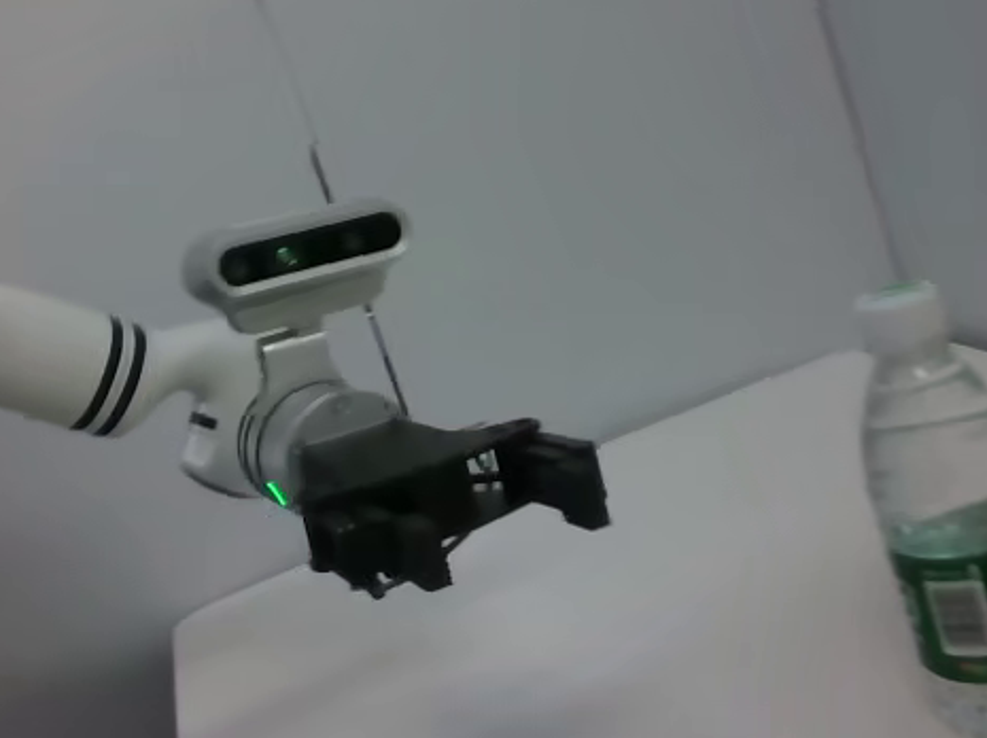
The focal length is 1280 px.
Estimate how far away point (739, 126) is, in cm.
99.3
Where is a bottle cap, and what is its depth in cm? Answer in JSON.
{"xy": [901, 319], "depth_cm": 48.2}
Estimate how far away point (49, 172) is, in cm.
86.7
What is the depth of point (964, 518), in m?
0.481
